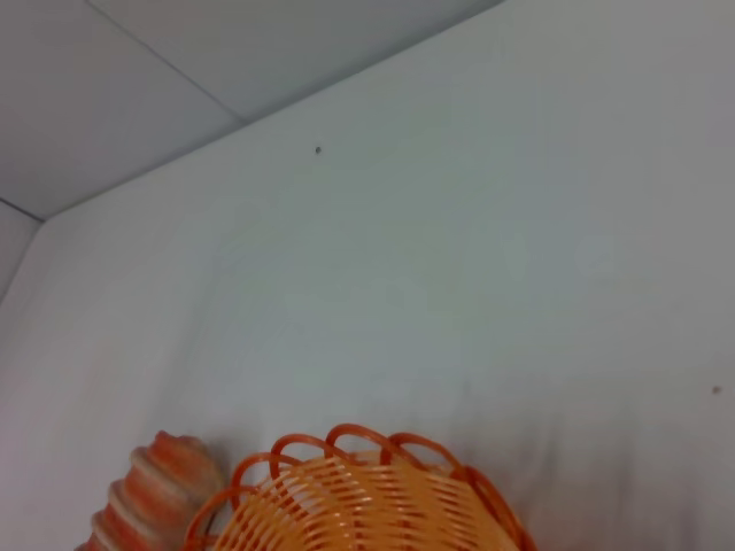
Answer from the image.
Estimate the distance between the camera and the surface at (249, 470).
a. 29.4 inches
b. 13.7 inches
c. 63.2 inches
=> b
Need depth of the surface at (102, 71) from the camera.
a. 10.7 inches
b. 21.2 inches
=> b
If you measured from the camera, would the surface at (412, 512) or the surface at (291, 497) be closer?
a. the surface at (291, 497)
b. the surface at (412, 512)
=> b
